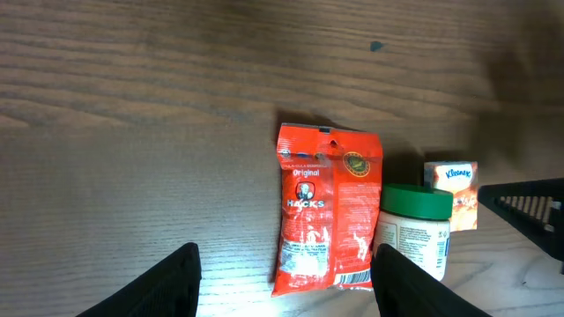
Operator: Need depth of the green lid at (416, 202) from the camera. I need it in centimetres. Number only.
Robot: 25.5
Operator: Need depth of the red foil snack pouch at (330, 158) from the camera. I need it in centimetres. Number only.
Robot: 26.5
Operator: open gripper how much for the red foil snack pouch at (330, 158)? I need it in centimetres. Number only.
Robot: 9.2
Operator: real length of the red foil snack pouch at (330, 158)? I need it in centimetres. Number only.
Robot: 15.3
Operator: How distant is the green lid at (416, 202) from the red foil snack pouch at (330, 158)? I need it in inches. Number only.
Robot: 3.4
